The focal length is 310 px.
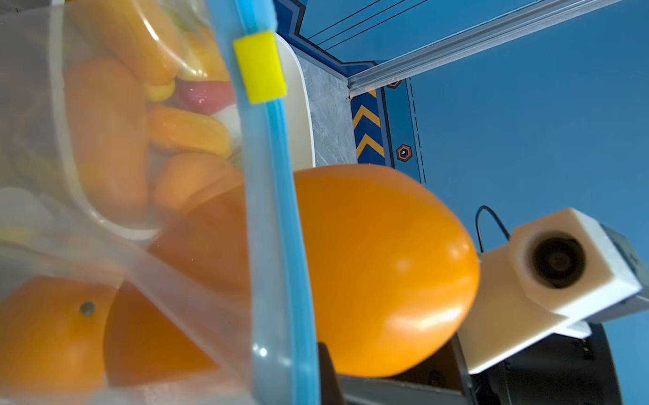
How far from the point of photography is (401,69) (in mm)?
831

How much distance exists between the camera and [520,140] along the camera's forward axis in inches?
28.57

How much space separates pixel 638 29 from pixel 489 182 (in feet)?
1.23

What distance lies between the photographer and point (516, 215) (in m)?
0.73

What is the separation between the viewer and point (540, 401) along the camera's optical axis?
0.19m

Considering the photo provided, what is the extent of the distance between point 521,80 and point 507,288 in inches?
29.03

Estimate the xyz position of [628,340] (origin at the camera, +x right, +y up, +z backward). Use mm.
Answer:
(587, -248, -646)

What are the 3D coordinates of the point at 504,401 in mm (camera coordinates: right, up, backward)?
(106, -110, -197)

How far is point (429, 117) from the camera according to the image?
2.729 ft

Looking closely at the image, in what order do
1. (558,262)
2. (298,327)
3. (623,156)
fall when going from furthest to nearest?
(623,156), (558,262), (298,327)

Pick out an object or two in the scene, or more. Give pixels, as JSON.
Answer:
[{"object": "yellow slider", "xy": [260, 65]}]

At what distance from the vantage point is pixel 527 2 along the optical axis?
655 millimetres

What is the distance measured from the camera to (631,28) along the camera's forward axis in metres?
0.61

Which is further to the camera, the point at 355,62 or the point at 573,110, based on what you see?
the point at 355,62

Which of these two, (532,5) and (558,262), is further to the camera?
(532,5)

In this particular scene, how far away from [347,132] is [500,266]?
704 mm

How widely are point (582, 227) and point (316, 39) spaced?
2.212 ft

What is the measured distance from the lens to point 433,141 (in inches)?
32.65
